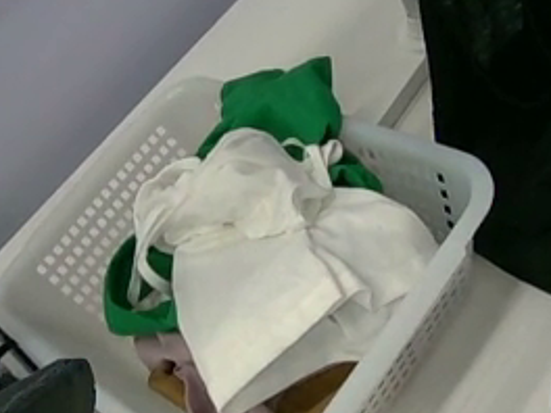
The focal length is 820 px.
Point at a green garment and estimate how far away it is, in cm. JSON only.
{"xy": [289, 105], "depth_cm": 59.0}
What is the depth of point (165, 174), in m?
0.611
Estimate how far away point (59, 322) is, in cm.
68.0
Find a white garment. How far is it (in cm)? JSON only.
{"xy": [293, 268], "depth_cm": 50.5}
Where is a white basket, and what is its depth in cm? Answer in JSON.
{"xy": [46, 297], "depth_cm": 67.6}
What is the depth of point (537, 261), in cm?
54.8
